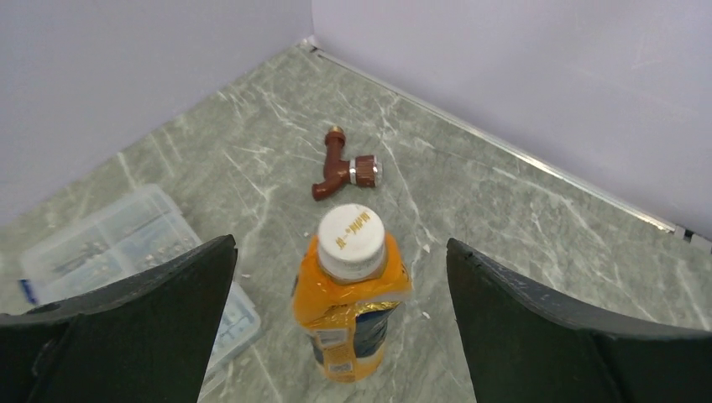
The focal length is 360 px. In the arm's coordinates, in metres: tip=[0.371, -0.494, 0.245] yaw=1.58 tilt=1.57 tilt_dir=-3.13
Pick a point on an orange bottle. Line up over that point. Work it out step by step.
Orange bottle: pixel (352, 287)
Going straight down, the gripper lands at: (340, 254)
Error right in the picture ≈ 0.005 m
Error up in the picture ≈ -0.003 m
Picture right, in the arm's axes = (cos(yaw), sin(yaw)) = (cos(1.58), sin(1.58)) = (-0.009, 1.000)
Picture up, in the arm's axes = (-sin(yaw), cos(yaw)) = (-1.000, -0.009)
Move = error right × picture right + error up × picture up = 0.005 × (-0.009, 1.000) + (-0.003) × (-1.000, -0.009) = (0.003, 0.005) m
New position = tip + move = (0.371, -0.494) + (0.003, 0.005) = (0.374, -0.489) m
Distance to move = √(0.003² + 0.005²) = 0.006 m
Lined up before moving (within 0.02 m)? 0.006 < 0.02, so yes
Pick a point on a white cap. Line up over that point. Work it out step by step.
White cap: pixel (352, 231)
Going straight down, the gripper lands at: (340, 254)
Error right in the picture ≈ 0.004 m
Error up in the picture ≈ 0.010 m
Picture right, in the arm's axes = (cos(yaw), sin(yaw)) = (cos(1.58), sin(1.58)) = (-0.009, 1.000)
Picture up, in the arm's axes = (-sin(yaw), cos(yaw)) = (-1.000, -0.009)
Move = error right × picture right + error up × picture up = 0.004 × (-0.009, 1.000) + 0.010 × (-1.000, -0.009) = (-0.010, 0.004) m
New position = tip + move = (0.371, -0.494) + (-0.010, 0.004) = (0.361, -0.490) m
Distance to move = √((-0.010)² + 0.004²) = 0.011 m
Lined up before moving (within 0.02 m)? 0.011 < 0.02, so yes
